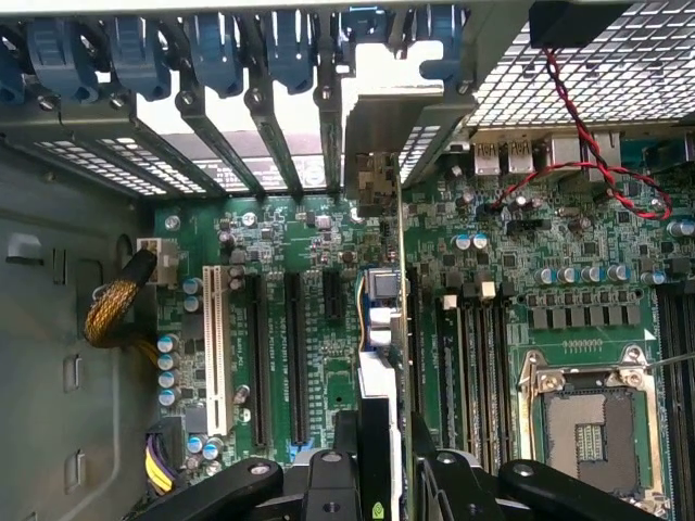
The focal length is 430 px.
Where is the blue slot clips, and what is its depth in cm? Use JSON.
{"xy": [218, 55], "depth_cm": 11.1}
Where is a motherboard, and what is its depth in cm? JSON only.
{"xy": [315, 358], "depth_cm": 23.0}
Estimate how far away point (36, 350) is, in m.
0.15
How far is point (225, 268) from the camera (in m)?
0.22
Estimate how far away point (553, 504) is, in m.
0.08
